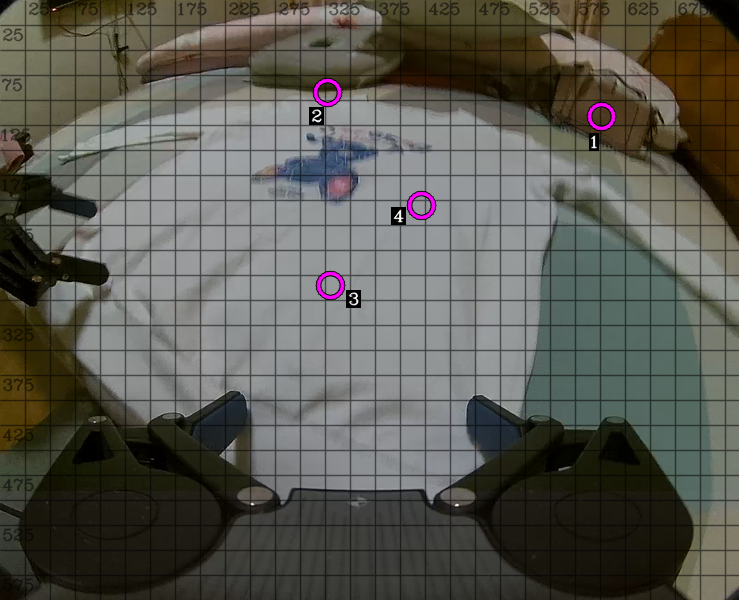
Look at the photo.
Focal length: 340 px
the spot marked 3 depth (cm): 20.4
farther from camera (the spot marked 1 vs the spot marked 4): spot marked 1
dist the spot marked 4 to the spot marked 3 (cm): 11.2
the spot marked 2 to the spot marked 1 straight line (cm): 53.1
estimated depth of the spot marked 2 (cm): 54.7
